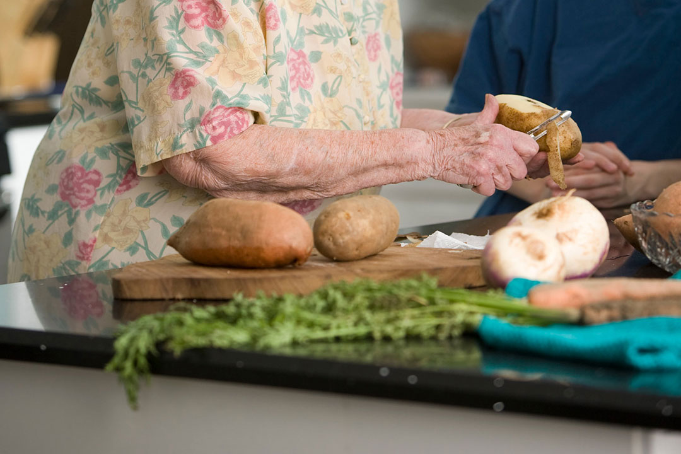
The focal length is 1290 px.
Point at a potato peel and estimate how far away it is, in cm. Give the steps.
Position in the image: (555, 156)
Endpoints: (550, 123), (561, 188)
Size in the image = √((561 − 550)² + (188 − 123)²) = 66 px
Actual size ≈ 7.1 cm
Depth = focal length × actual size ÷ size in the image = 1290 × 7.1 ÷ 66 = 138.8 cm
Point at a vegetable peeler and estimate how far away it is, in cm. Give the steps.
Position in the image: (542, 129)
Endpoints: (461, 186), (570, 110)
Size in the image = √((570 − 461)² + (186 − 110)²) = 133 px
Actual size ≈ 14.4 cm
Depth = focal length × actual size ÷ size in the image = 1290 × 14.4 ÷ 133 = 139.7 cm
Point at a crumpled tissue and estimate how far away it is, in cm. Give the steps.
Position in the image: (454, 241)
Endpoints: (416, 246), (488, 240)
Size in the image = √((488 − 416)² + (246 − 240)²) = 72 px
Actual size ≈ 7.3 cm
Depth = focal length × actual size ÷ size in the image = 1290 × 7.3 ÷ 72 = 130.8 cm
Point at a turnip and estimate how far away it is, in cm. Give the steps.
Position in the image: (570, 231)
Endpoints: (536, 202), (604, 259)
Size in the image = √((604 − 536)² + (259 − 202)²) = 89 px
Actual size ≈ 7.6 cm
Depth = focal length × actual size ÷ size in the image = 1290 × 7.6 ÷ 89 = 110.2 cm
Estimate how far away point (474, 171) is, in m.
1.36
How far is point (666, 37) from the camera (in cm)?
182.7
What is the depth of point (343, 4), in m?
1.49
